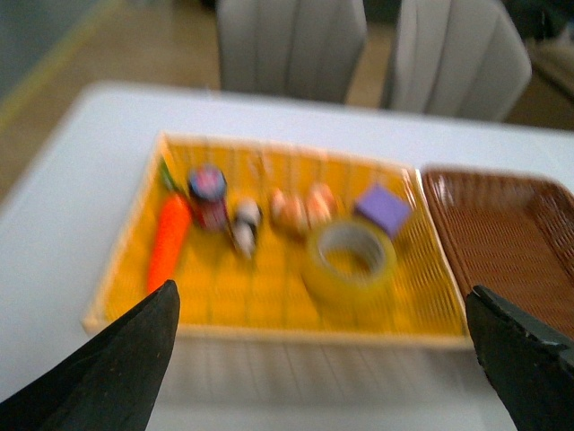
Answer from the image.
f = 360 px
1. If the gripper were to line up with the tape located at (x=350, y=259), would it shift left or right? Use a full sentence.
Measured against the claw, the tape located at (x=350, y=259) lies right.
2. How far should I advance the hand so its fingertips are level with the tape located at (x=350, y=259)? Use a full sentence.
To be level with the tape located at (x=350, y=259), the gripper must still advance 311 mm.
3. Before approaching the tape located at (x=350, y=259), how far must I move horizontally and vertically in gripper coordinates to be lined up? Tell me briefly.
It's 77 mm to the right and 214 mm down.
